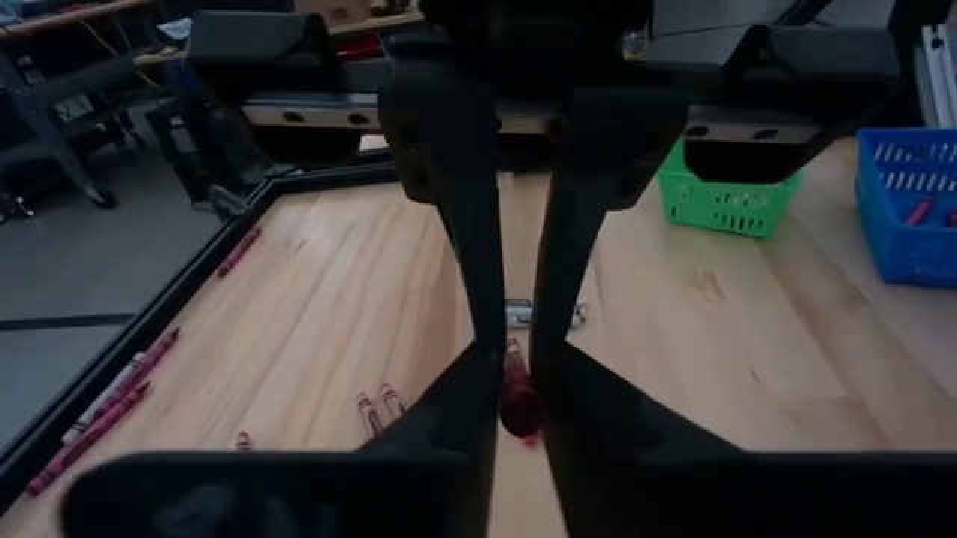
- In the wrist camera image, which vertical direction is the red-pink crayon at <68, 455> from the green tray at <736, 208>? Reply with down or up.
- Down.
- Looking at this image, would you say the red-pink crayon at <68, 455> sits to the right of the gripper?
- No.
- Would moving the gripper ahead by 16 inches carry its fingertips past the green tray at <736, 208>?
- Yes.
